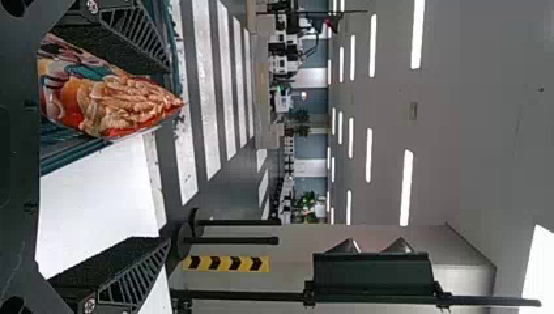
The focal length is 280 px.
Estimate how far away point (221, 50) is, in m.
3.926
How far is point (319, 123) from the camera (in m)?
11.762
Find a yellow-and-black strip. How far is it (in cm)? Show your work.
Location: (224, 264)
Endpoints: (183, 263), (268, 264)
Size in the image = sqrt((268 - 183)**2 + (264 - 263)**2) = 85 px
True size ~ 77.5 cm
Distance from the camera = focal length * true size / size in the image = 280 * 77.5 / 85 = 255.3 cm
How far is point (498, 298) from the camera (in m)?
1.572
